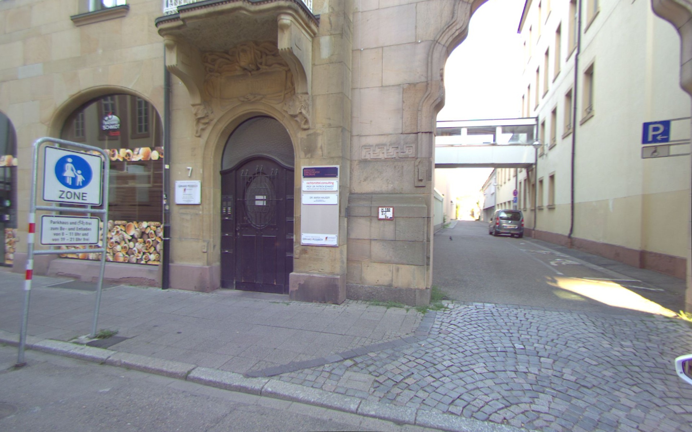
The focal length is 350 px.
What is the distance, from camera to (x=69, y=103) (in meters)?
7.32

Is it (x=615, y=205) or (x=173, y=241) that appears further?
(x=615, y=205)

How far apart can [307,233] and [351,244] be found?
72 centimetres

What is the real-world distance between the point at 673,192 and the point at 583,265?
96.9 inches

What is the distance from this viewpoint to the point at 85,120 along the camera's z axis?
8.27 metres

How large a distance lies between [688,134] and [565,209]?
11374mm

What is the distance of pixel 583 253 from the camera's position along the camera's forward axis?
11.7 metres

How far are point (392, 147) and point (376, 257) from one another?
1.67 meters

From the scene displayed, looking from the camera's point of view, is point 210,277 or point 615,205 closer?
point 210,277

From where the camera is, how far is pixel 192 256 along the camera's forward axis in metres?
6.24

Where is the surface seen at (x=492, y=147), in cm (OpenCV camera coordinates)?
(903, -435, 2237)

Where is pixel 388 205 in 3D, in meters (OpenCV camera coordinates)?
(0.61, -0.19, 5.48)

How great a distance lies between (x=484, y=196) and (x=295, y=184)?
63497mm

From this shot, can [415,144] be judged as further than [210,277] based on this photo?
No

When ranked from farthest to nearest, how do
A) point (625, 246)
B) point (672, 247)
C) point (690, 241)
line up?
point (625, 246) > point (672, 247) > point (690, 241)

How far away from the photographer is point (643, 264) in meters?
8.38

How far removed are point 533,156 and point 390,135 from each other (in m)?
19.4

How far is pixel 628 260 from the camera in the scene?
8900 millimetres

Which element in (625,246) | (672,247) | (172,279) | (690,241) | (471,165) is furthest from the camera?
(471,165)

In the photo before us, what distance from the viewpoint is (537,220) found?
20.7 meters

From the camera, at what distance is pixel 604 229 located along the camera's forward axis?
425 inches

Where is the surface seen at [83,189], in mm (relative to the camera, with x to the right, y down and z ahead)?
(-3128, -336, 4191)

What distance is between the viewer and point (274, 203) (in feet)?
19.9
